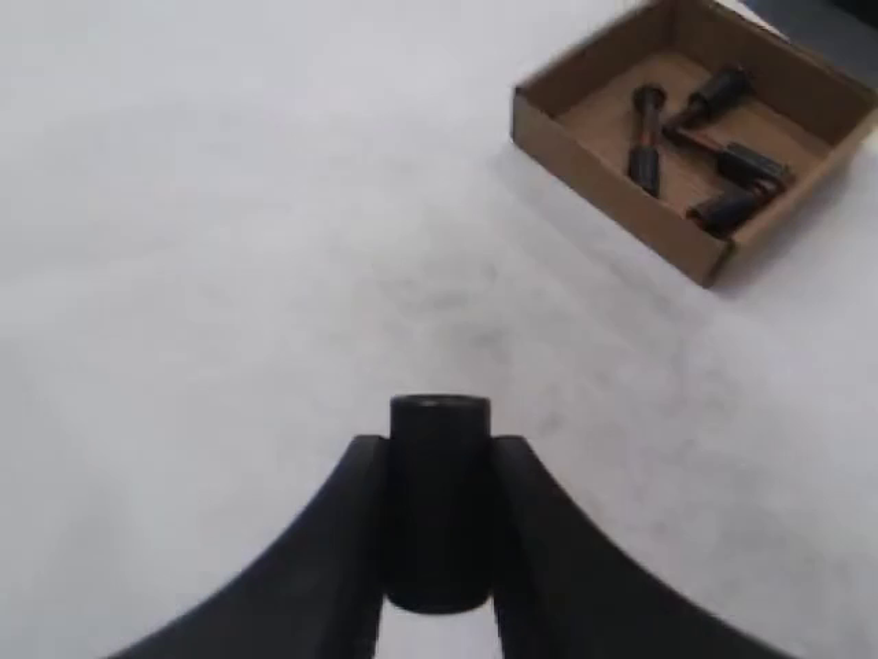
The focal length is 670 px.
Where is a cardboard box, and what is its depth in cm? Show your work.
Pixel: (810, 116)
Endpoints: (590, 39), (802, 199)
Size in the image = √((802 − 590)² + (199 − 39)²) = 266 px
True size ≈ 16.0 cm
Depth = focal length × true size ÷ size in the image = 670 × 16.0 ÷ 266 = 40.3 cm
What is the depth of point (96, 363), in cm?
33.9
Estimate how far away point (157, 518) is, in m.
0.299
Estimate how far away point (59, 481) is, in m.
0.307
